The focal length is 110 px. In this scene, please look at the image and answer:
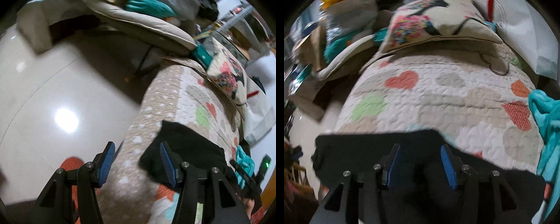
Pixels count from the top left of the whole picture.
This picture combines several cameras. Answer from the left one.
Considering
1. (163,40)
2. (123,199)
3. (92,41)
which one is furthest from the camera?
(92,41)

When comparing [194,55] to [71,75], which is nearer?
[194,55]

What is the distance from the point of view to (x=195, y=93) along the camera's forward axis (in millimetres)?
337

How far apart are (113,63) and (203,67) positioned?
58.4cm

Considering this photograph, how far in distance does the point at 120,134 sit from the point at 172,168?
1.640ft

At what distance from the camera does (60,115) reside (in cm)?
43.1

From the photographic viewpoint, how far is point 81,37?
636mm

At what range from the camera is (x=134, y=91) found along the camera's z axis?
682 millimetres

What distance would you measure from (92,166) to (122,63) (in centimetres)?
78.6

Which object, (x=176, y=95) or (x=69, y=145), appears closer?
(x=176, y=95)

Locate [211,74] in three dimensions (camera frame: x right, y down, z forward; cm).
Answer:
(31.1, -17.7, 34.4)

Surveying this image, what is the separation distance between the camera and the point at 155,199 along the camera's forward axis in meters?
0.15

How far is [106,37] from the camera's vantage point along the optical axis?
0.77m

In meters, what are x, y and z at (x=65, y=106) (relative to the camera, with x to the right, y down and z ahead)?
(-0.375, -0.053, 0.457)

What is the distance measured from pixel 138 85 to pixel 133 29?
413mm

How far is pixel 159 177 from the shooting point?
0.17 meters

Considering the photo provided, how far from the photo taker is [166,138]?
19.0cm
